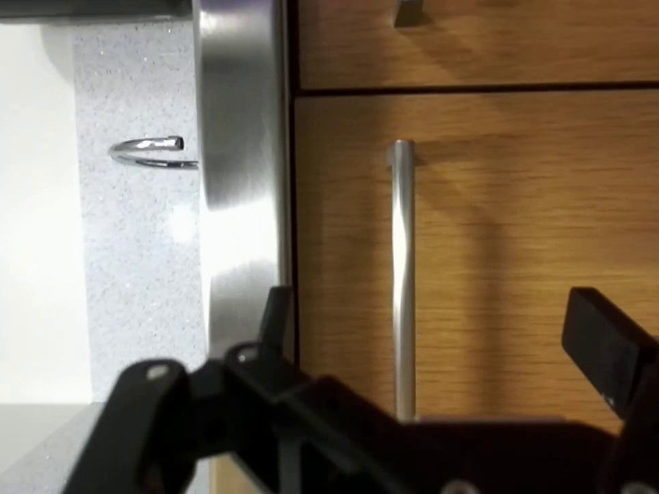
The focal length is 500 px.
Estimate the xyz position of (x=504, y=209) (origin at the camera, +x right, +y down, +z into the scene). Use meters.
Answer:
(0.084, -0.018, 0.241)

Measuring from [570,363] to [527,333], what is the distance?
0.027m

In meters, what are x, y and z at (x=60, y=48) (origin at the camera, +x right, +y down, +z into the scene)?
(-0.487, -0.361, 0.918)

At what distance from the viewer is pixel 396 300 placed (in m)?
0.234

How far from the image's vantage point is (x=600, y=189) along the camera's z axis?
24.1cm

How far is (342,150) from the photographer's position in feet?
0.767

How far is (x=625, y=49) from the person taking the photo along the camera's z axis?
0.235m

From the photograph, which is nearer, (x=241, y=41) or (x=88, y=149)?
(x=241, y=41)

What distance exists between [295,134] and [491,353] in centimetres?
14.2

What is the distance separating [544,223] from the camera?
0.242 metres

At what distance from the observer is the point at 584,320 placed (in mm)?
145

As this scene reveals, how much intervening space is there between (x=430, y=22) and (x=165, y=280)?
837mm

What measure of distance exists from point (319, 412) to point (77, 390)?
1.089m

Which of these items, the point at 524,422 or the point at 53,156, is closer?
the point at 524,422

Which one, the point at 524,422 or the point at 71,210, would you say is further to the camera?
the point at 71,210

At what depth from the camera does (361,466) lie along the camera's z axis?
7.7 cm

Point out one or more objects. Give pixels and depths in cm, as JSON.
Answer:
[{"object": "wooden cupboard door", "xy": [548, 226], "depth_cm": 24.2}]

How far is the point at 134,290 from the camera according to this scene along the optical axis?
0.977 m
